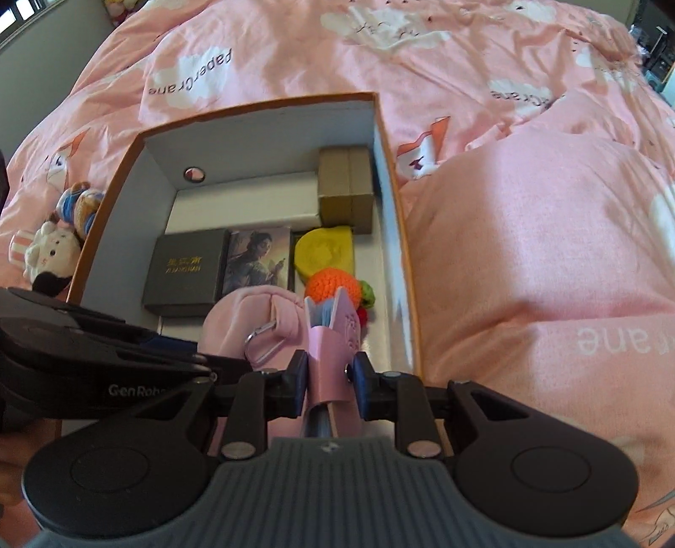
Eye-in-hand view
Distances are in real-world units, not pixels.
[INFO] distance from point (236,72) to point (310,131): 228 mm
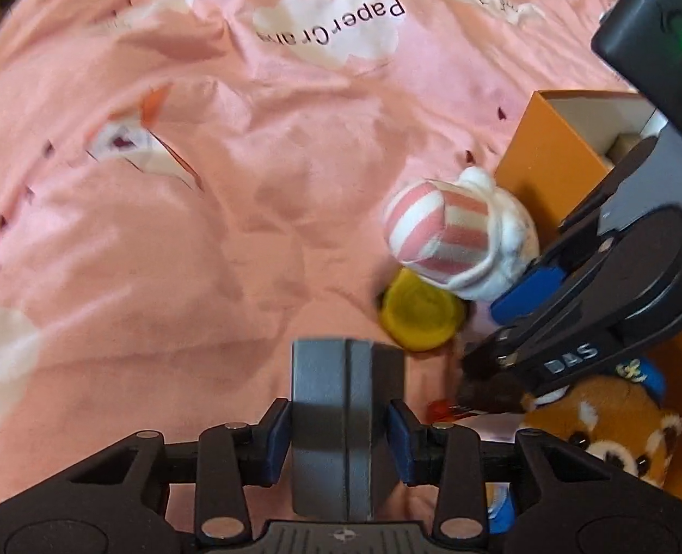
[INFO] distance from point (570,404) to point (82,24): 666 mm
